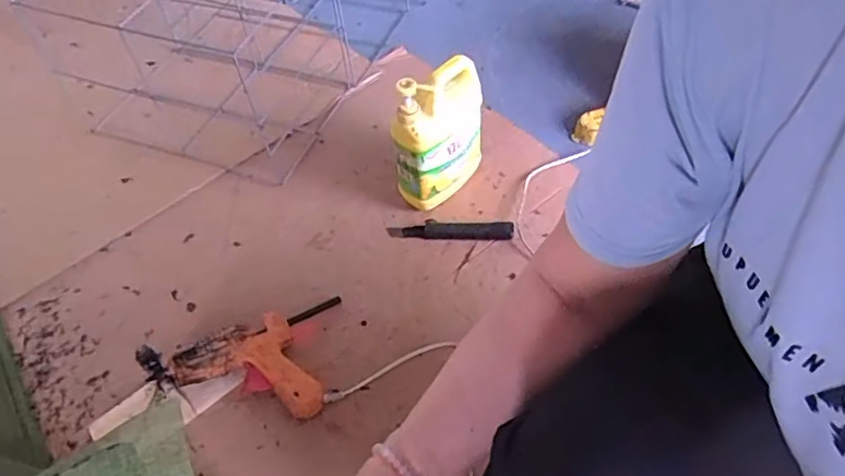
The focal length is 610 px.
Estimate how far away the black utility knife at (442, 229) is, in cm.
95.3
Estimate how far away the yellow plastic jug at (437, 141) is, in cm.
91.7
